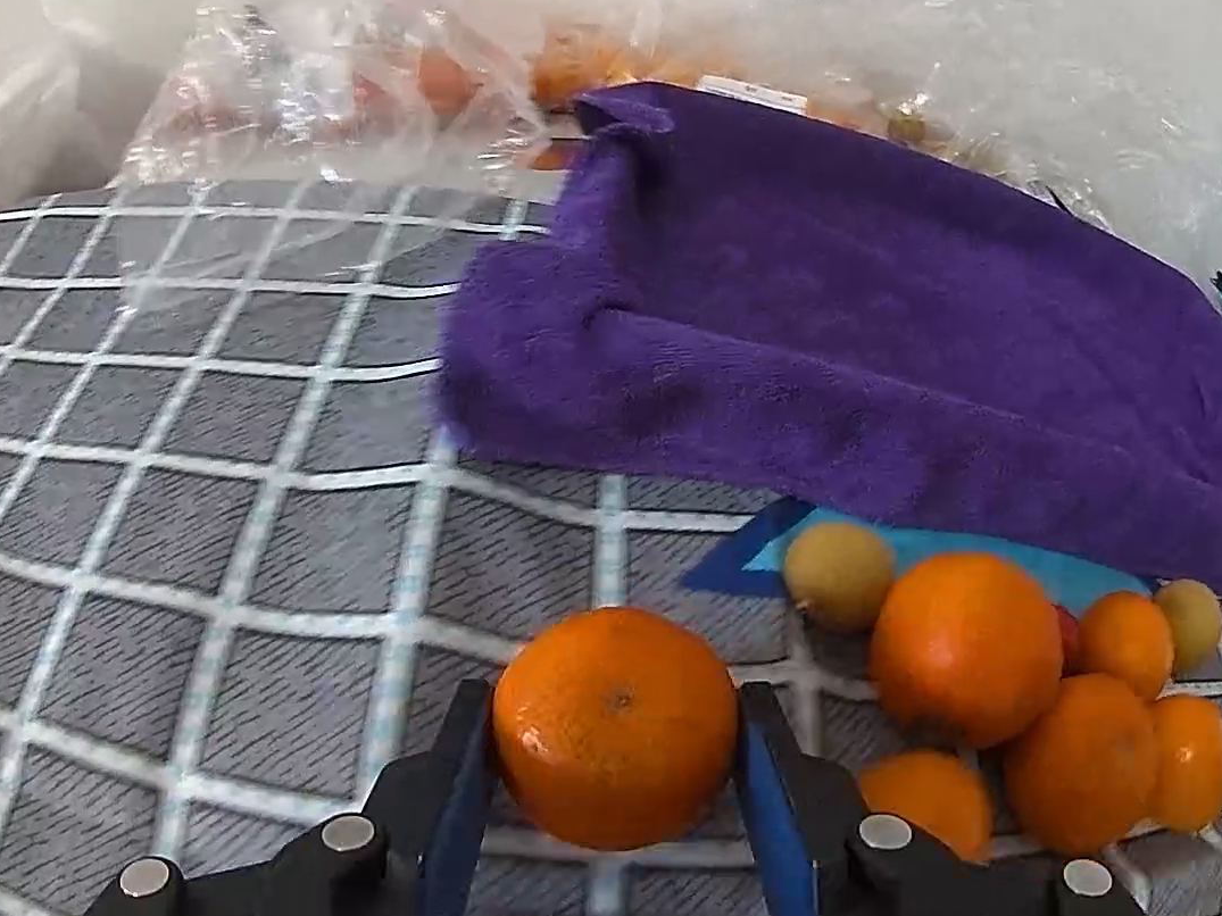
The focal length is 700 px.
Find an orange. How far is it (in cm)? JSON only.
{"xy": [615, 715], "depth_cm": 9.7}
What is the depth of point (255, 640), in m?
0.131
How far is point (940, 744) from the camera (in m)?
0.129
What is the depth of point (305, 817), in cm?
11.1
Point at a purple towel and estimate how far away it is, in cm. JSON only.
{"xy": [754, 294], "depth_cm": 22.7}
